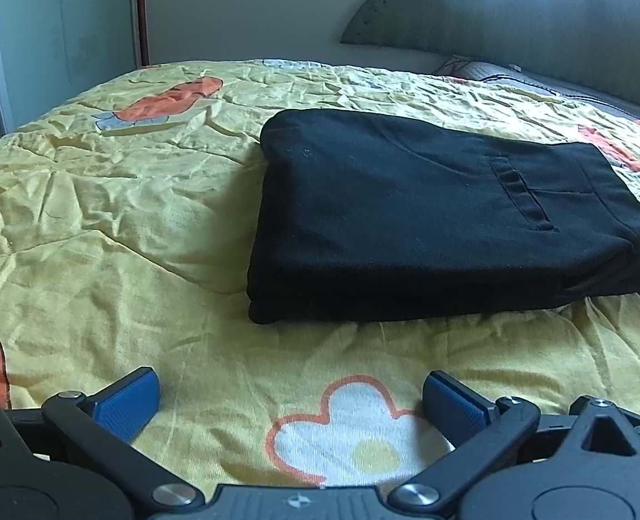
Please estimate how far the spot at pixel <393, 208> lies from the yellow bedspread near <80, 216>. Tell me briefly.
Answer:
I'd say 7.5 inches.
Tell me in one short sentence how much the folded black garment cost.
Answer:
The photo doesn't show what the garment cost, so I can't tell.
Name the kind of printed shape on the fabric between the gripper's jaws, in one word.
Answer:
Flower
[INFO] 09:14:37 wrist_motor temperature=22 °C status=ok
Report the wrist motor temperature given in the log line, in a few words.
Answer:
22 °C
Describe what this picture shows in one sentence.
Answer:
A folded black garment lies on a wrinkled yellow bedspread with printed designs, with a gripper's two blue-padded jaws in the foreground.
